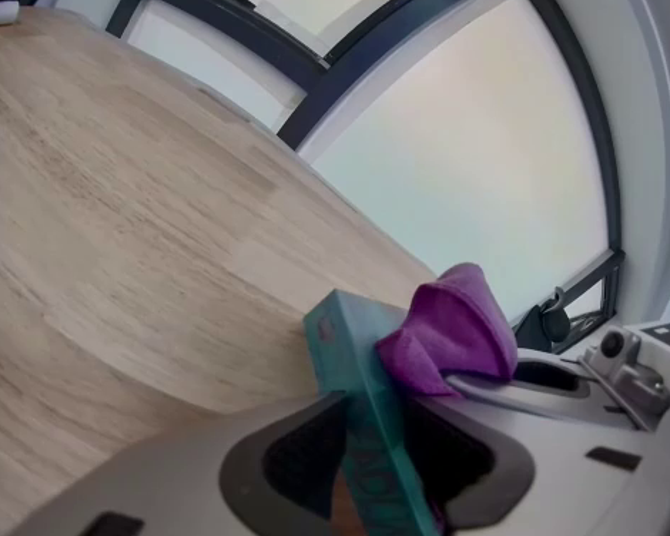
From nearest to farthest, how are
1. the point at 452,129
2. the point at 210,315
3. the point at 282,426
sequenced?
the point at 282,426 → the point at 210,315 → the point at 452,129

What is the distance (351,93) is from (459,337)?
79.1 centimetres

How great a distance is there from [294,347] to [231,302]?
0.149 feet

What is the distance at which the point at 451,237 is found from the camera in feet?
2.801

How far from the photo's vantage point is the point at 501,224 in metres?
0.789

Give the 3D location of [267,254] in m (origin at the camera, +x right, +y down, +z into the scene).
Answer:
(-0.052, -0.011, 0.167)

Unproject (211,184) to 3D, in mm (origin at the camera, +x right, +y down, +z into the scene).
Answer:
(-106, -72, 173)

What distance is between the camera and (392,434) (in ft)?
0.277

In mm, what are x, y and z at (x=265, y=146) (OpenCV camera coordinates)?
(-111, -190, 318)

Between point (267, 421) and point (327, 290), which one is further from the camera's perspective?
point (327, 290)

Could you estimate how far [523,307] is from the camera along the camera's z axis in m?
1.058

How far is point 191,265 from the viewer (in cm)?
11.7

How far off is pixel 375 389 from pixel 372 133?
78.1 centimetres

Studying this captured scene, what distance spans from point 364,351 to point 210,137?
10.92 inches

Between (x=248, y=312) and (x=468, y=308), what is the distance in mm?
120

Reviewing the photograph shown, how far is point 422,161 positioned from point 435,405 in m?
0.816

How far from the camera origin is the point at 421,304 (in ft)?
0.361

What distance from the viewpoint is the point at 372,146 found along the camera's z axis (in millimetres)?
693

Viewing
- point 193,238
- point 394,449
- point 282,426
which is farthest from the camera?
point 193,238

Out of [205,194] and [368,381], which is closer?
[368,381]

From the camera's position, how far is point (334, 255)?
0.236m

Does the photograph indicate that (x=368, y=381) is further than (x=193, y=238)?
No

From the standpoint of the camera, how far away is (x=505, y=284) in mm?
969
